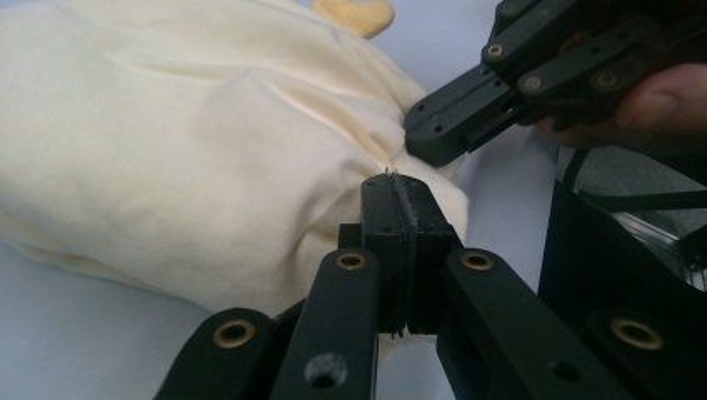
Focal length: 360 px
For this image, determine the depth of the cloth located at (167, 150). -> roughly 9.7 cm
Say the depth of the surface at (457, 252). -> roughly 7.7 cm
Is the surface at (387, 217) or is the surface at (546, 107) the farther one from the camera? -> the surface at (546, 107)
how much farther is the surface at (642, 85) compared to the surface at (140, 204) -> roughly 2.7 cm
how far is the cloth located at (167, 150) from the surface at (457, 252) in real life -> roughly 7.9 cm
